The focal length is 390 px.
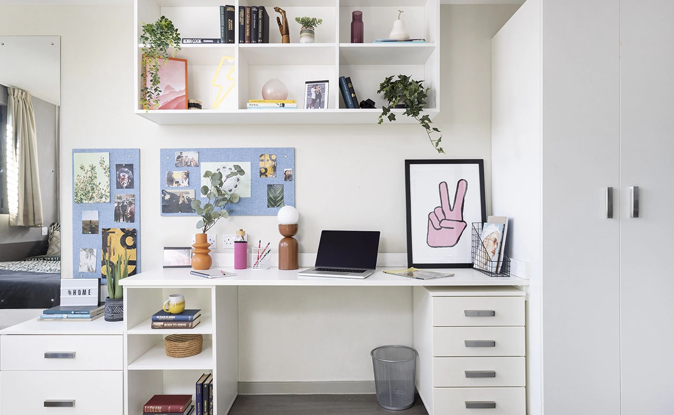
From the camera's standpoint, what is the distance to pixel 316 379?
248 cm

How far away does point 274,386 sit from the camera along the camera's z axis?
246cm

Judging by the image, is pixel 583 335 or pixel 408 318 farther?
pixel 408 318

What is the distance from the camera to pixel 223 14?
7.09ft

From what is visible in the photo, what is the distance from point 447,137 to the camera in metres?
2.45

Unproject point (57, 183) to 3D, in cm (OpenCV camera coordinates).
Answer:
(-175, -15, 246)

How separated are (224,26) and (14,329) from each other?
6.30 feet

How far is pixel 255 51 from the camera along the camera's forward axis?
7.24 ft

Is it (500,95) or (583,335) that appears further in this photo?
(500,95)

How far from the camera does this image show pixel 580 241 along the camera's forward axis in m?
1.81

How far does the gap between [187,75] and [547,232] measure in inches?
87.1

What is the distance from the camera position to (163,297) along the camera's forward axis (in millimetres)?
2414

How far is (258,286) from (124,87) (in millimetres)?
1506

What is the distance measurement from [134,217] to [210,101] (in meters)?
0.87

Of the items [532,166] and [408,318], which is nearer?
[532,166]

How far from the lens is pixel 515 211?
2.09 m

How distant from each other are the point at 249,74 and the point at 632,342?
249 centimetres

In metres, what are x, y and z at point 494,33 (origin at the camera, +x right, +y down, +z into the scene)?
(0.99, -1.09, 2.45)

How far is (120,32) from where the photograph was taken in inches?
96.5

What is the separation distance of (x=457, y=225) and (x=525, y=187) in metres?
0.51

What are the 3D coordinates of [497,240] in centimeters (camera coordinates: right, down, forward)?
(86, 18, 210)
